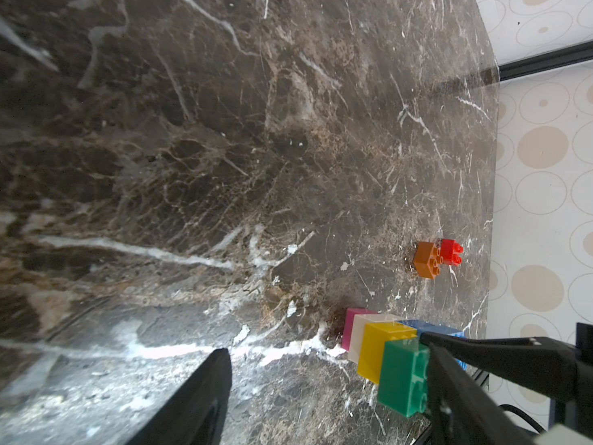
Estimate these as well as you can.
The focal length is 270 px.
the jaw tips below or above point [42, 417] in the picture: above
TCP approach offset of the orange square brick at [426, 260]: 0.207 m
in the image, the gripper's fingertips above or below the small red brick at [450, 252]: below
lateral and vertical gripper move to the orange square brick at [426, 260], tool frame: 0.120 m to the right; 0.114 m down
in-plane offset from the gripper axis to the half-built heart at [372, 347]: 0.029 m to the right; 0.069 m down
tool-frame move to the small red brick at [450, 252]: 0.181 m to the right; 0.146 m down; 0.270 m forward
